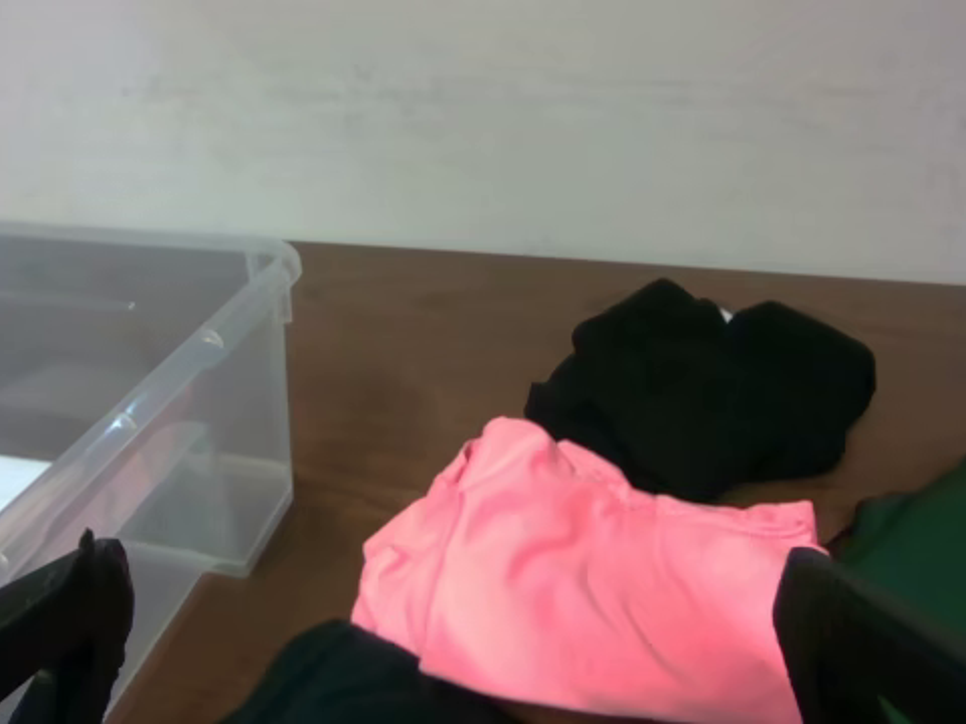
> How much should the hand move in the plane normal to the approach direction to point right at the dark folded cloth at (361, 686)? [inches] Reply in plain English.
To center the dark folded cloth at (361, 686) on the tool axis, the gripper moves 1.3 inches left and 5.2 inches down.
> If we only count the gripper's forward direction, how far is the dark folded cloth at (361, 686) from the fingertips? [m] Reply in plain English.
Along where the gripper points, the separation between its tips and the dark folded cloth at (361, 686) is 0.091 metres.
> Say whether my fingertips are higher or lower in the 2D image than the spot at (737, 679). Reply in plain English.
The fingertips are higher in the 2D image.
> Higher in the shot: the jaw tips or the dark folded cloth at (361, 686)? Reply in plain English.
The jaw tips are higher in the shot.
